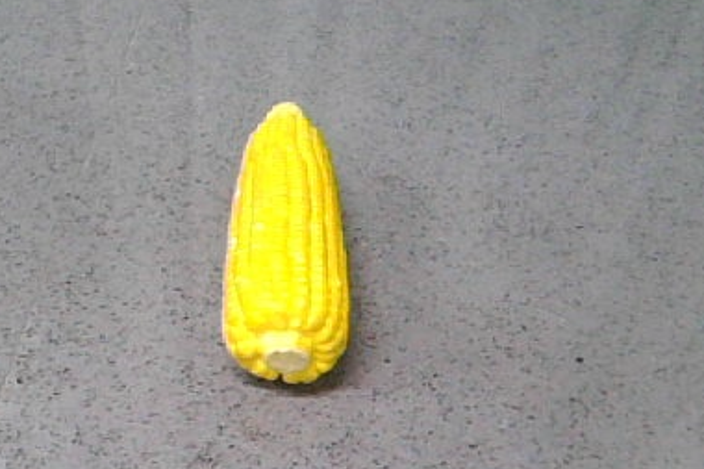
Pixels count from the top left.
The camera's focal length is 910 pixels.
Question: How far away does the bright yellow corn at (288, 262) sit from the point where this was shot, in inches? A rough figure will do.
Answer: Close to 14 in.

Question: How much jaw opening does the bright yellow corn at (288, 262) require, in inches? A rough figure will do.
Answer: It's about 2 in across.

